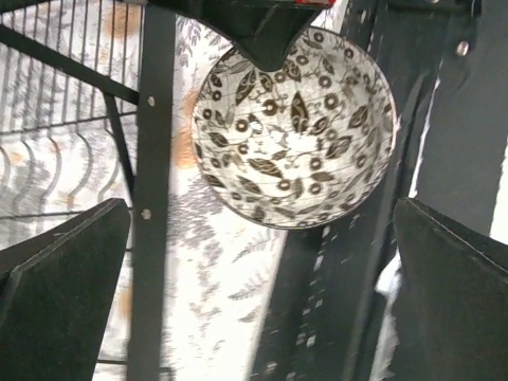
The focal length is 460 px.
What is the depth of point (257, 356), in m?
0.361
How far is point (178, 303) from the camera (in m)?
0.394
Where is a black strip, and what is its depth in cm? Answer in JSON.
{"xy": [158, 60], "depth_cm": 40.3}
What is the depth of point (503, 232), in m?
0.317
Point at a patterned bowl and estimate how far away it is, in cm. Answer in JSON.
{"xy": [295, 124], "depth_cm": 30.6}
